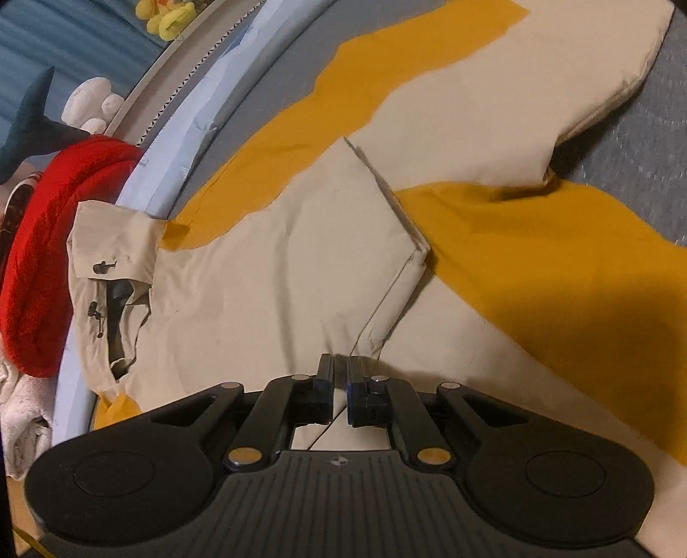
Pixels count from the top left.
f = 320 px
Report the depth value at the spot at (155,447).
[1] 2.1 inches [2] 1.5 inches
1
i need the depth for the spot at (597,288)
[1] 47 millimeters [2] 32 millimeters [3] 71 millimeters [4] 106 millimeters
4
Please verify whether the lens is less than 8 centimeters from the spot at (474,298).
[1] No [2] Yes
1
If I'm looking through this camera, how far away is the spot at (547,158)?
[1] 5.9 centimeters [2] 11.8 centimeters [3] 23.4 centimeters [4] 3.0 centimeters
2
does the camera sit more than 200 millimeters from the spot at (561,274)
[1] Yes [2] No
2
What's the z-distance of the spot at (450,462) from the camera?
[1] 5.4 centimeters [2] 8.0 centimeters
1
